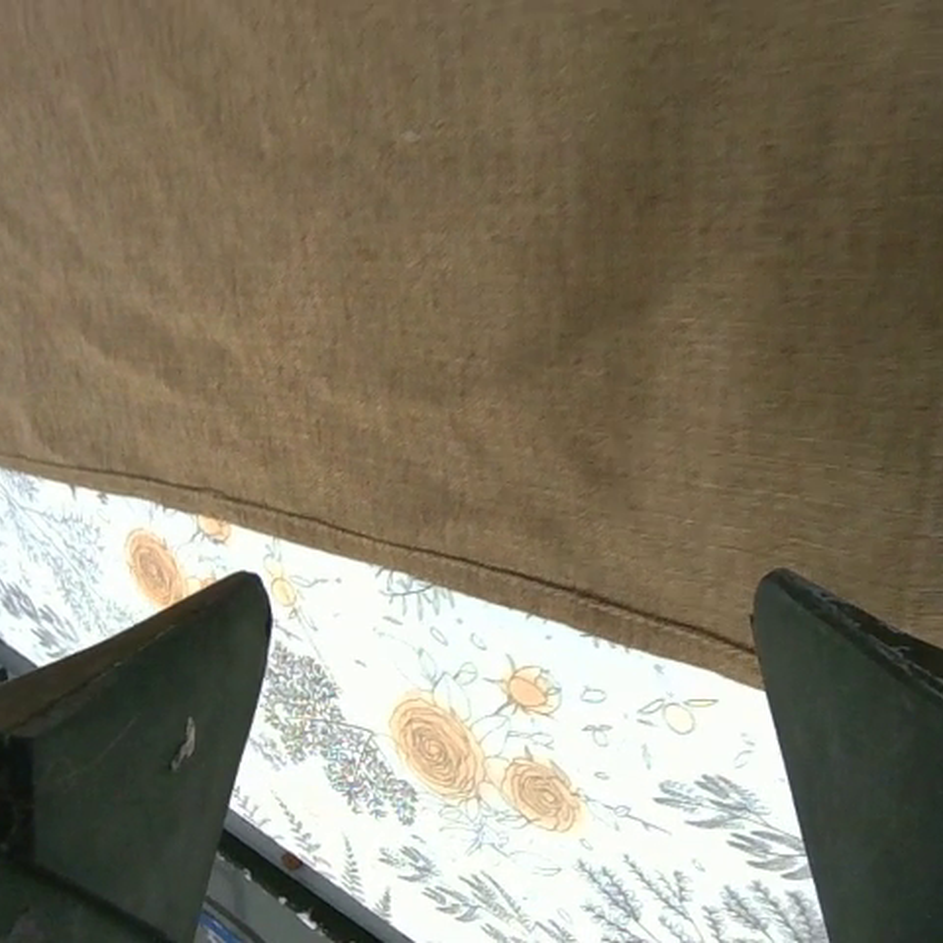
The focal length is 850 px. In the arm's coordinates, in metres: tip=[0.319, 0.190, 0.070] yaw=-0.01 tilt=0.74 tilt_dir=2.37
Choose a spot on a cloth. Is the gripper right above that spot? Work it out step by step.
Cloth: pixel (590, 234)
Spot straight below the gripper: (666, 468)
Offset right in the picture ~ -0.022 m
Offset up in the picture ~ 0.052 m
Picture right, in the arm's axes = (cos(yaw), sin(yaw)) = (cos(-0.01), sin(-0.01)) = (1.000, -0.010)
Picture up, in the arm's axes = (-sin(yaw), cos(yaw)) = (0.010, 1.000)
Move = offset right * picture right + offset up * picture up = -0.022 * (1.000, -0.010) + 0.052 * (0.010, 1.000) = (-0.021, 0.052) m
Target = tip + move = (0.319, 0.190) + (-0.021, 0.052) = (0.298, 0.242) m
Length of the move = sqrt((-0.021)**2 + 0.052**2) = 0.056 m
Lined up (within 0.02 m)? 0.056 >= 0.02, so no
